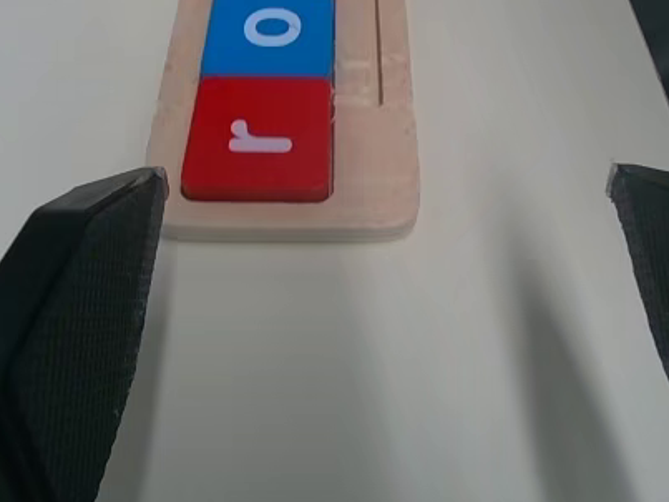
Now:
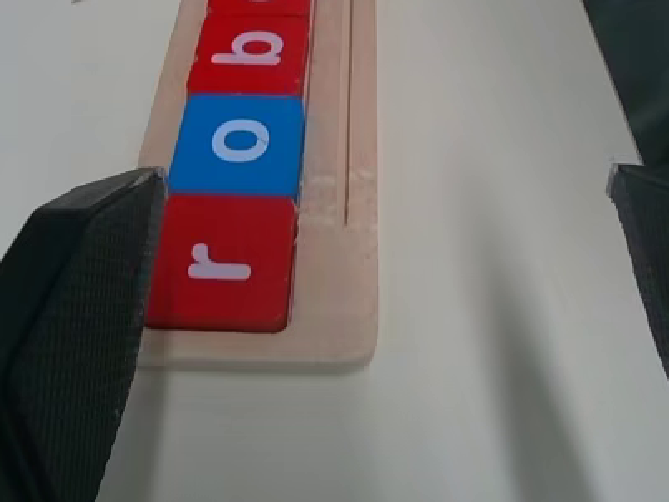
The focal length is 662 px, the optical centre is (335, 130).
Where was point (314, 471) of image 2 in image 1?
[362, 331]
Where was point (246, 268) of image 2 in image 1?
[287, 141]
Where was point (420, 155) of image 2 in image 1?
[449, 45]
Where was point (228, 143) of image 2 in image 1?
[260, 30]
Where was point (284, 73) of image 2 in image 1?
out of view
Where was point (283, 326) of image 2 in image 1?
[325, 196]
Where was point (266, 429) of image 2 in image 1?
[312, 295]
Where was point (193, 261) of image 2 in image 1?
[233, 136]
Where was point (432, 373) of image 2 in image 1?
[473, 241]
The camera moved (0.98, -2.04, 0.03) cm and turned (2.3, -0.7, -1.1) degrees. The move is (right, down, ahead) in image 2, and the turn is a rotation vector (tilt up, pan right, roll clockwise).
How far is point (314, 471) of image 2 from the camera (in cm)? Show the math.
Same point in image 1: (362, 331)
Lens distortion: small
With the camera's turn undone = (362, 331) rotated by (-2.3, 0.7, 1.1) degrees = (366, 361)
Shift in y = 361 - 471 = -110 px
Pixels from centre = 361 - 130 = 231 px
Depth = (focal length * move down - pixels from centre * move ahead) / shift = (662 * (-2.04) - 231 * 0.03) / (-110) = (-1350.48 - 6.93) / (-110) = -1357.41 / (-110) = 12.3 cm
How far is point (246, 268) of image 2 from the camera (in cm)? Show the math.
Same point in image 1: (287, 141)
Lens distortion: small
With the camera's turn undone = (287, 141) rotated by (-2.3, 0.7, 1.1) degrees = (295, 167)
Shift in y = 167 - 268 = -101 px
Pixels from centre = 167 - 130 = 37 px
Depth = (focal length * move down - pixels from centre * move ahead) / shift = (662 * (-2.04) - 37 * 0.03) / (-101) = (-1350.48 - 1.11) / (-101) = -1351.59 / (-101) = 13.4 cm
